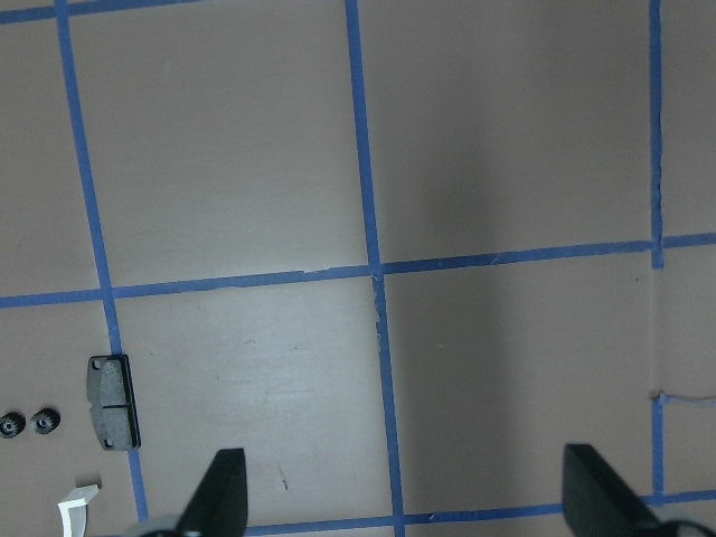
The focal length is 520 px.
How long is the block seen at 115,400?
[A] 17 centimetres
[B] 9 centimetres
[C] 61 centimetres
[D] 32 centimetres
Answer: [B]
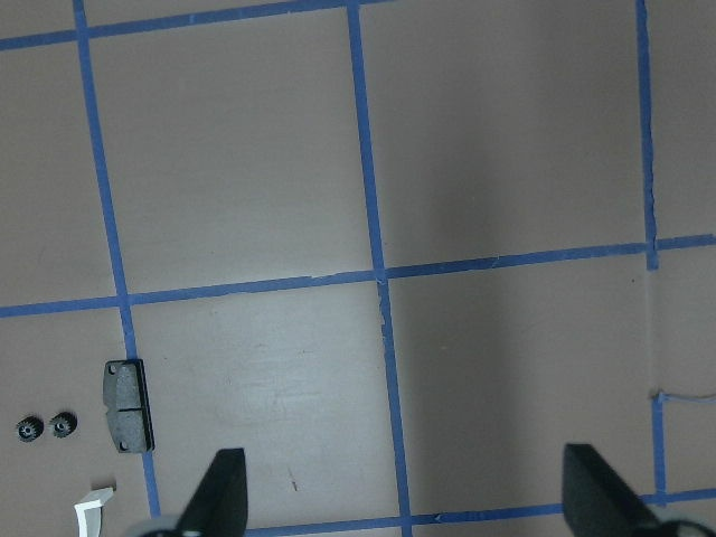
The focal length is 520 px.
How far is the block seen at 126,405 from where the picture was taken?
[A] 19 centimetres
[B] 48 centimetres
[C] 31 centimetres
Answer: [B]
